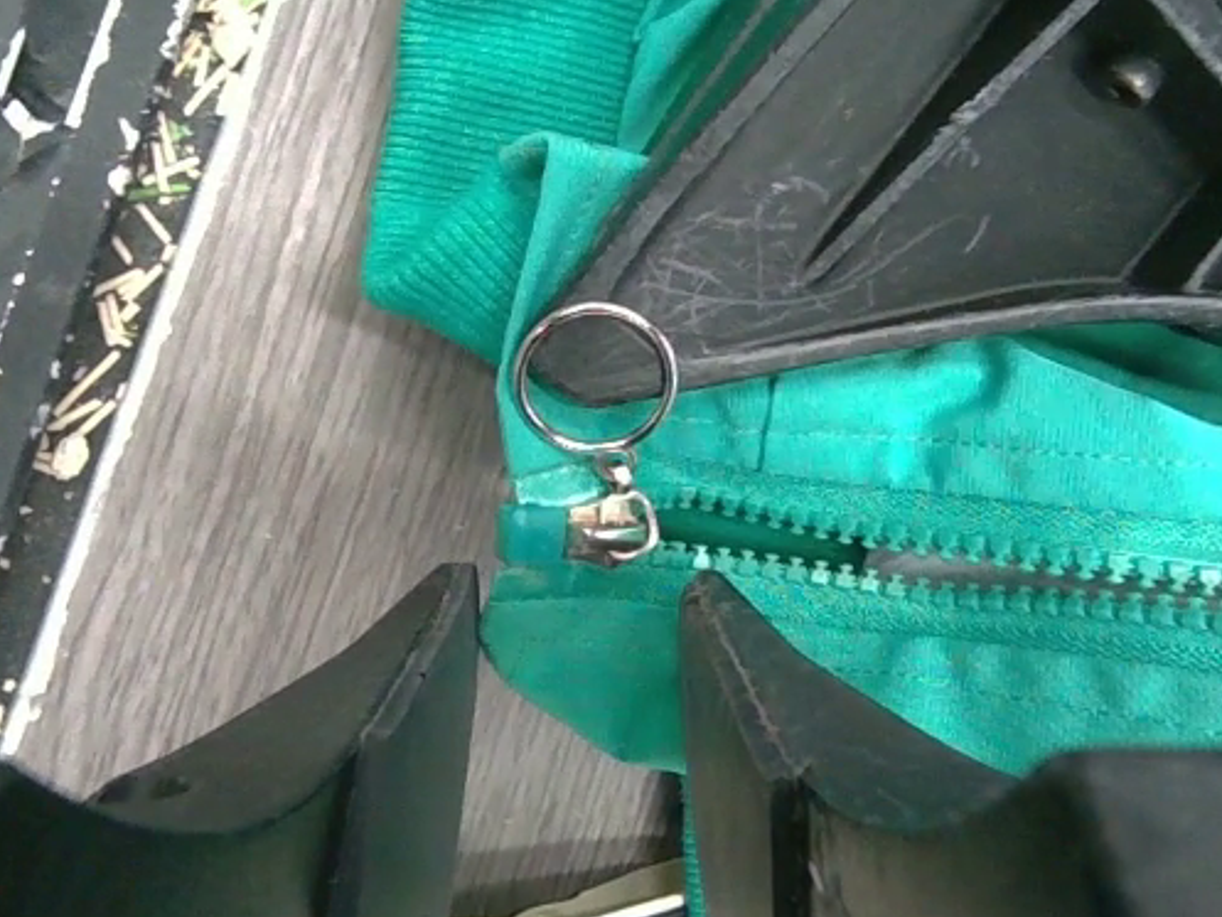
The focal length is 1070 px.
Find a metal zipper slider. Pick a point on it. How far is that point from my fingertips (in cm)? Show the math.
Where the fingertips would meet: pixel (573, 589), depth ≈ 14.9 cm
Metal zipper slider: pixel (611, 527), depth ≈ 14.3 cm
Forward = object depth - fingertip depth = 14.3 - 14.9 = -0.6 cm
Right of the fingertips ≈ 0.5 cm
Down from the fingertips ≈ -0.9 cm
Distance = √(forward² + right² + down²) = √((-0.6)² + 0.5² + (-0.9)²) = 1.2 cm
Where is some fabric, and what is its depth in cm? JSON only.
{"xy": [1117, 460], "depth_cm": 13.7}
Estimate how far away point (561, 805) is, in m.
0.204
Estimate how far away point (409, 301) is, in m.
0.164
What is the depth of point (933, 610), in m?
0.138
